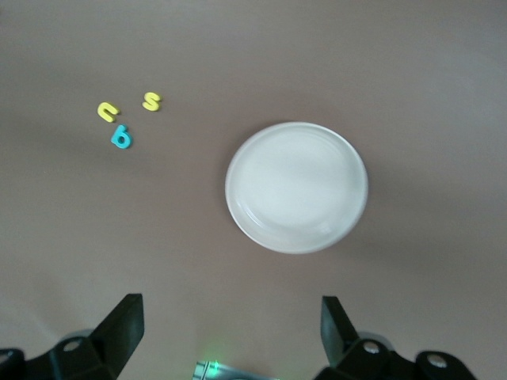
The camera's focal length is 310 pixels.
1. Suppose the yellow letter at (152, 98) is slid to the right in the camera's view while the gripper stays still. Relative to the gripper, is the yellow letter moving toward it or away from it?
Toward it
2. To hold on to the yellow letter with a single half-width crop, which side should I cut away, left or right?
Right
